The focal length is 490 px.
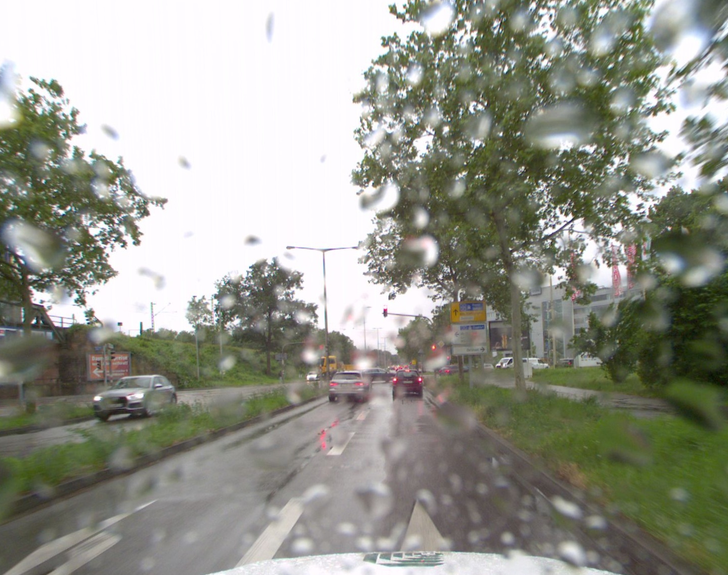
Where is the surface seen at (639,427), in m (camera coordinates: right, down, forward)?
(3.69, 1.83, 6.08)

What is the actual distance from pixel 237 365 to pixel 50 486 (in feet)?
245

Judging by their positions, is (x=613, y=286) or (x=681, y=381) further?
(x=613, y=286)

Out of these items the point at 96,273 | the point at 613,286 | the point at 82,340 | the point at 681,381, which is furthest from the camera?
the point at 82,340

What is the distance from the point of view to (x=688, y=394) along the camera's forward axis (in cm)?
1613

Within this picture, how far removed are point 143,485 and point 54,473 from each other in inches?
78.5

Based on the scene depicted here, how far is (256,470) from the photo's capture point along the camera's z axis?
7.10 metres

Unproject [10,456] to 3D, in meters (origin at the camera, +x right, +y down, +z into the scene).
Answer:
(-5.28, 2.52, 7.39)

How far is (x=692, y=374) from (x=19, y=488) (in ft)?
61.5

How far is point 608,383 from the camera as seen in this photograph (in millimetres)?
24473

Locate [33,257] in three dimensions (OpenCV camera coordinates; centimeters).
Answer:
(-1228, -96, 1962)

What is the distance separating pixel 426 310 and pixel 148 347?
41781 mm

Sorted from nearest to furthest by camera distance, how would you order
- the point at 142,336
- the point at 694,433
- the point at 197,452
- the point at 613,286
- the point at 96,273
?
the point at 694,433 → the point at 197,452 → the point at 96,273 → the point at 613,286 → the point at 142,336

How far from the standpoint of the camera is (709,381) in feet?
52.5

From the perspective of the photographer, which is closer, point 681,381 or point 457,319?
point 681,381

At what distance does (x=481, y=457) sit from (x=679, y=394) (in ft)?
36.9

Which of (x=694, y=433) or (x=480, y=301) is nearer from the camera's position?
(x=694, y=433)

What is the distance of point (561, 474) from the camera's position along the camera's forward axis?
18.4 ft

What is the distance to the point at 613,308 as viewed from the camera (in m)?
25.8

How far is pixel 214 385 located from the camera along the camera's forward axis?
56.2 meters

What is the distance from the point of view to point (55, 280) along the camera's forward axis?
24212mm

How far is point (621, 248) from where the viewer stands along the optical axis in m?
15.1

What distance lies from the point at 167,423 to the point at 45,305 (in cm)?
1600
